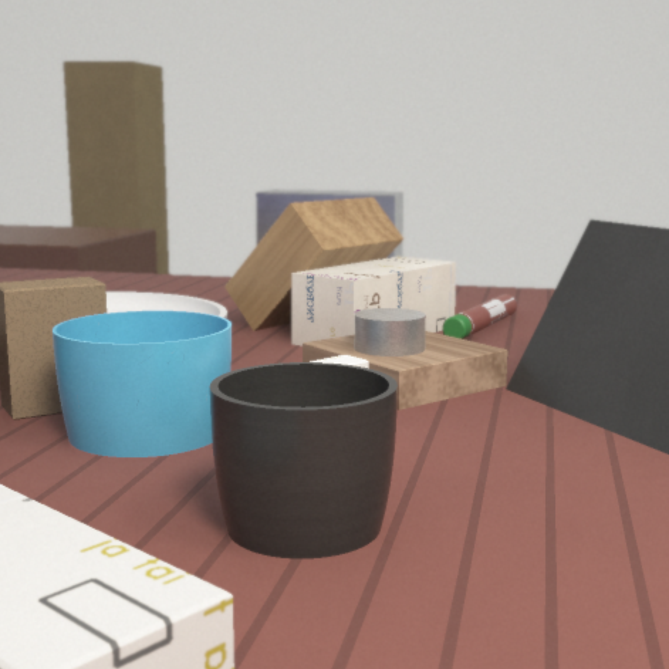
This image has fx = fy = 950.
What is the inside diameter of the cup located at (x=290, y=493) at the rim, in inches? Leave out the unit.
1.9
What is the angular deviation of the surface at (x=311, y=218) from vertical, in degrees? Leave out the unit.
44
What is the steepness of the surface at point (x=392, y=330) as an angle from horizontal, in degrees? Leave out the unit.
90
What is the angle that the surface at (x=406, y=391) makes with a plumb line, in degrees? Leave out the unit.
0
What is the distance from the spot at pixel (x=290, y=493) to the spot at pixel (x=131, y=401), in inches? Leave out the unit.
4.1
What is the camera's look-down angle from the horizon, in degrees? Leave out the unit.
12
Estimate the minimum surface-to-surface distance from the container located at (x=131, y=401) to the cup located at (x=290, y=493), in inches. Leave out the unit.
2.0
